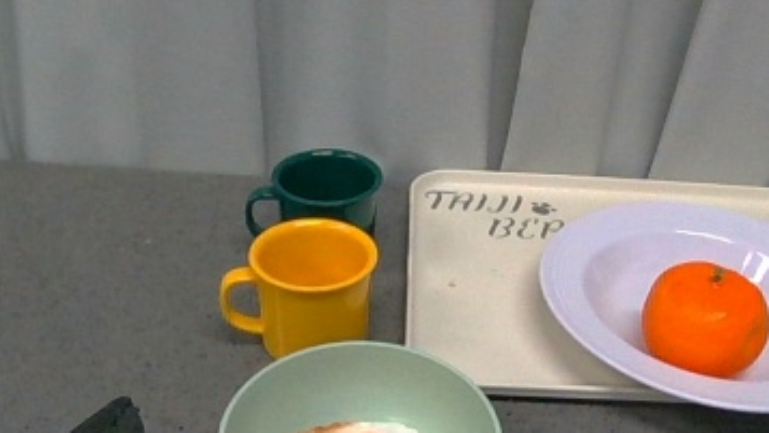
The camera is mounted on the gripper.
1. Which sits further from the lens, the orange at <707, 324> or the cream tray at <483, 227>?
the cream tray
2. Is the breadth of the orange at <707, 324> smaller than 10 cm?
yes
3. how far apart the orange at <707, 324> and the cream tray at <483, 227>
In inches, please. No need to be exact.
9 in
